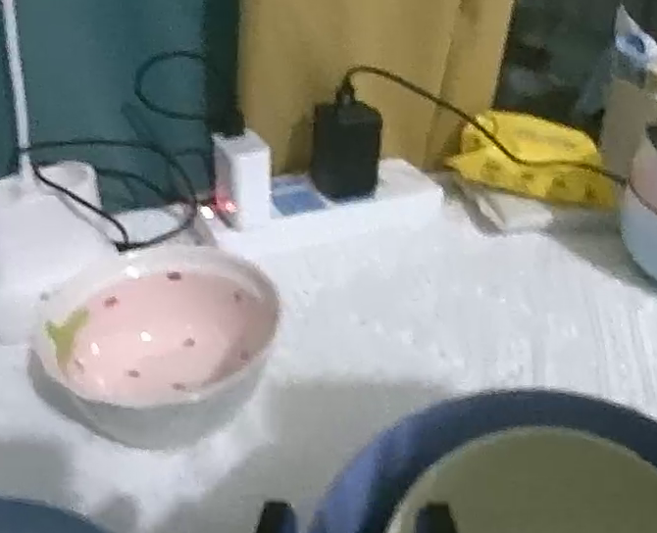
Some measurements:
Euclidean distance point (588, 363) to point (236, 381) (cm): 22.2
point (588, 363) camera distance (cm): 34.5
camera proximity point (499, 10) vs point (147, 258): point (147, 258)
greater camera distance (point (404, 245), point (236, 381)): point (404, 245)
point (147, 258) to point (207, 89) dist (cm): 19.2
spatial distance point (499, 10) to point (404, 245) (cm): 21.5
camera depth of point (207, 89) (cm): 46.2
